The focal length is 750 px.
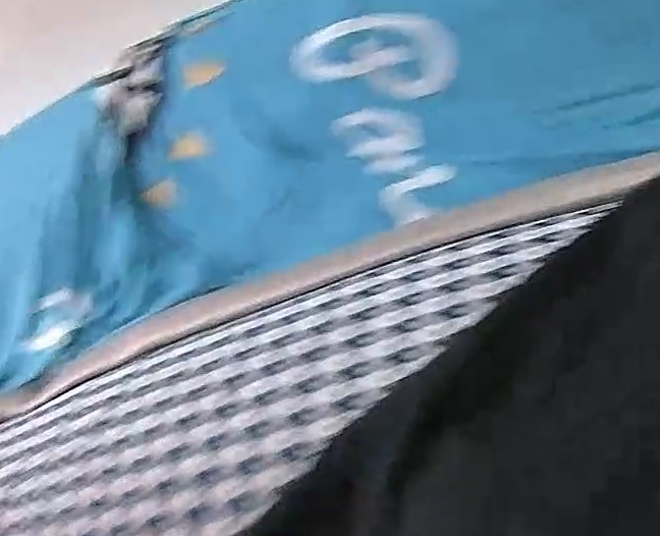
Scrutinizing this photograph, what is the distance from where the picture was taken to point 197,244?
0.475 meters

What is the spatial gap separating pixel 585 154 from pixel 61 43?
36.9 centimetres

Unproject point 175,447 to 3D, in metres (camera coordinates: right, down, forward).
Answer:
(-0.079, 0.086, 0.369)

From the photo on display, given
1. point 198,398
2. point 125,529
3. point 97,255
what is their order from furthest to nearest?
point 97,255 > point 198,398 > point 125,529

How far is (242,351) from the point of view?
42.0cm

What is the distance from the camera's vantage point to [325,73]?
1.408 ft

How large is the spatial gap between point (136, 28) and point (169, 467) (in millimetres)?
304

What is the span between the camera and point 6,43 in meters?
0.522

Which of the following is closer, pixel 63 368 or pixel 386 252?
pixel 386 252

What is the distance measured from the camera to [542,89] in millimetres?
398

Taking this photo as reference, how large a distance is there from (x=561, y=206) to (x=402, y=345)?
0.117 meters

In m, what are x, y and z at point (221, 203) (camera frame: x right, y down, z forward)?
(-0.067, -0.041, 0.464)

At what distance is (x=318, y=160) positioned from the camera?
0.441m

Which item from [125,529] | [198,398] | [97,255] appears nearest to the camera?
[125,529]

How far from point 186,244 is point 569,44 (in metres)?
0.254

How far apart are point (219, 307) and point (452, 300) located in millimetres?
162

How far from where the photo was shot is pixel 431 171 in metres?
0.426

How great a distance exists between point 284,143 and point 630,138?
0.638 feet

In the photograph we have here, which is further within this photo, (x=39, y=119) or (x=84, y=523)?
(x=39, y=119)

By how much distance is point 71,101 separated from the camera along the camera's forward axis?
19.65 inches

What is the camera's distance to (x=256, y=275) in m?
0.468

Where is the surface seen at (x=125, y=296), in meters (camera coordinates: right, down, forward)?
(-0.132, 0.013, 0.482)
